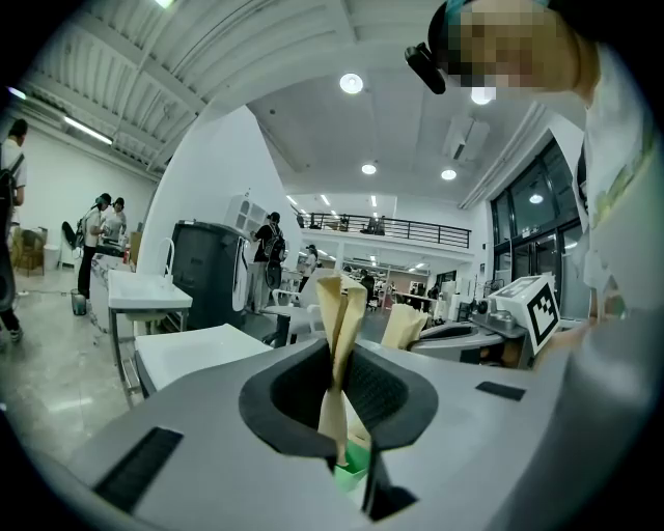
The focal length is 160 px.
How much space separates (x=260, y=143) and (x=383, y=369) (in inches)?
171.07

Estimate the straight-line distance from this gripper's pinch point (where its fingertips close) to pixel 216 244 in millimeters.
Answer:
1486

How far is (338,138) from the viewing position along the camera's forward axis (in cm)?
530.3

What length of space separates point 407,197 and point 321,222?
176.68 inches

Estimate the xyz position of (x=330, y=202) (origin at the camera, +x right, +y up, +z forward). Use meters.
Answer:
(-0.112, 3.283, 7.987)

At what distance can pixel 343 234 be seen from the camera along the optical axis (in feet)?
23.46

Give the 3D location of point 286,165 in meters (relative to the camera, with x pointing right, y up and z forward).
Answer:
(-2.469, 5.376, 7.497)

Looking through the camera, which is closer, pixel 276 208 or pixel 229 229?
pixel 229 229

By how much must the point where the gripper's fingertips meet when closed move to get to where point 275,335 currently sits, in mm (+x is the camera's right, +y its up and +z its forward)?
(-186, -169, 341)

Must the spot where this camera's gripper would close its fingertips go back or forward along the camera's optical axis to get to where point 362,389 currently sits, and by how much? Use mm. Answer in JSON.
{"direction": "back", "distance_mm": 31}

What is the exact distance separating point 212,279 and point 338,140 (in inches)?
268.21

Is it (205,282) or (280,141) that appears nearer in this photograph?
(205,282)

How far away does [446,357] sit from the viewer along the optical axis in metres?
0.13

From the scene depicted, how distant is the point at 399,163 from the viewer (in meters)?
5.74

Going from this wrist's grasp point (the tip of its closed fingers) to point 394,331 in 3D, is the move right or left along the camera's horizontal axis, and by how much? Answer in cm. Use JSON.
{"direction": "right", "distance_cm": 6.5}

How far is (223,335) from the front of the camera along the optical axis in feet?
1.86

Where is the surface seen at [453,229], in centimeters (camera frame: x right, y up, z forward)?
(548.4, 157.9, 598.9)

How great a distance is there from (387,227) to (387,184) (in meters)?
2.08

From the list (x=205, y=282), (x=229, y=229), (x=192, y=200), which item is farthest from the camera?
(x=192, y=200)

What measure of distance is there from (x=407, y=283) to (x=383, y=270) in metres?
1.37

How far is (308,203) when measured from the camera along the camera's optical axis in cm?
828.6

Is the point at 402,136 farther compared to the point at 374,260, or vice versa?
the point at 374,260

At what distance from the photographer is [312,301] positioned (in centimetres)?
152.4

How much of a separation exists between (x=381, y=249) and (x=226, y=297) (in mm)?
6505

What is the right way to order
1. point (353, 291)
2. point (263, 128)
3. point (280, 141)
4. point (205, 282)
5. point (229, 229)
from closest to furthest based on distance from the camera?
point (353, 291) → point (205, 282) → point (229, 229) → point (263, 128) → point (280, 141)

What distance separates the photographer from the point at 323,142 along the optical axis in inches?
222.49

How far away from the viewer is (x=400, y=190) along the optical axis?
21.448 feet
